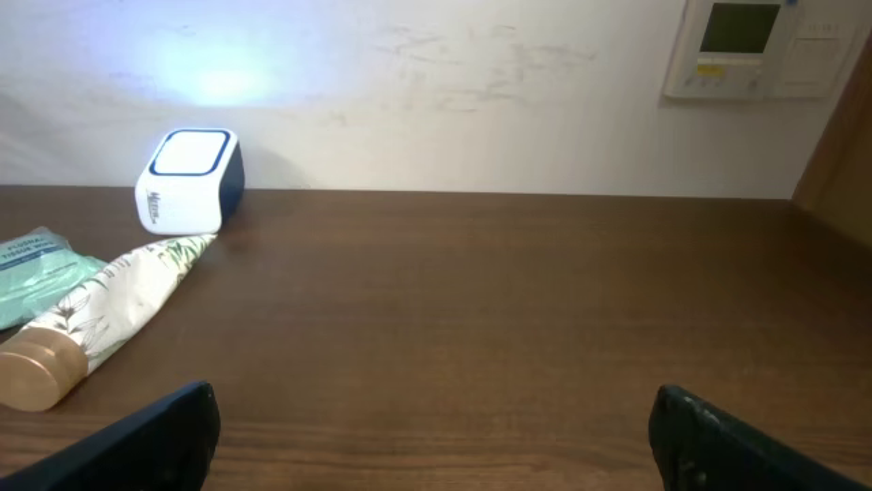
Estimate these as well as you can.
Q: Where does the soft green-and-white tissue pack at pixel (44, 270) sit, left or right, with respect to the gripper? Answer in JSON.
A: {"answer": "left"}
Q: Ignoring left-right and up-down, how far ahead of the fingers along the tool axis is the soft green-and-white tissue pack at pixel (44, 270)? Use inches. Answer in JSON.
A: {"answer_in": 9.8}
